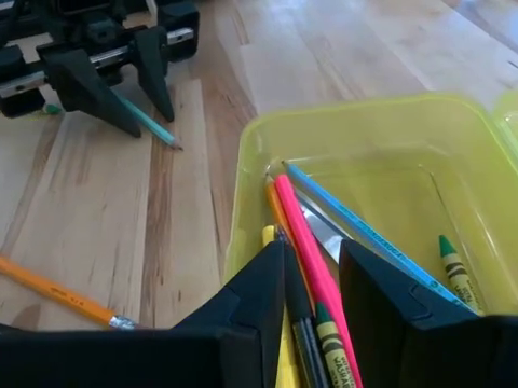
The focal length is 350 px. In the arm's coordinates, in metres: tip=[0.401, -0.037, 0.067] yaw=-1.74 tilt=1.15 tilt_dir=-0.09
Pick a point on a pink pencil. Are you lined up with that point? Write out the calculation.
Pink pencil: at (304, 243)
Going straight down, the gripper lands at: (322, 330)
Offset right in the image ~ -0.005 m
Offset up in the image ~ 0.045 m
Image right, in the arm's axes = (cos(yaw), sin(yaw)) = (cos(-1.74), sin(-1.74)) = (-0.168, -0.986)
Image up, in the arm's axes = (-sin(yaw), cos(yaw)) = (0.986, -0.168)
Move = offset right * image right + offset up * image up = -0.005 * (-0.168, -0.986) + 0.045 * (0.986, -0.168) = (0.045, -0.003) m
New position = tip + move = (0.401, -0.037) + (0.045, -0.003) = (0.446, -0.040) m
Distance to move = sqrt(0.045**2 + (-0.003)**2) = 0.045 m
Lined up (within 0.02 m)? 0.045 >= 0.02, so no
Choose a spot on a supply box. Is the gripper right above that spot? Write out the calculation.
Supply box: at (378, 119)
Going straight down, the gripper lands at: (322, 330)
Offset right in the image ~ 0.047 m
Offset up in the image ~ 0.125 m
Image right, in the arm's axes = (cos(yaw), sin(yaw)) = (cos(-1.74), sin(-1.74)) = (-0.168, -0.986)
Image up, in the arm's axes = (-sin(yaw), cos(yaw)) = (0.986, -0.168)
Move = offset right * image right + offset up * image up = 0.047 * (-0.168, -0.986) + 0.125 * (0.986, -0.168) = (0.115, -0.067) m
New position = tip + move = (0.401, -0.037) + (0.115, -0.067) = (0.516, -0.104) m
Distance to move = sqrt(0.115**2 + (-0.067)**2) = 0.133 m
Lined up (within 0.02 m)? 0.133 >= 0.02, so no
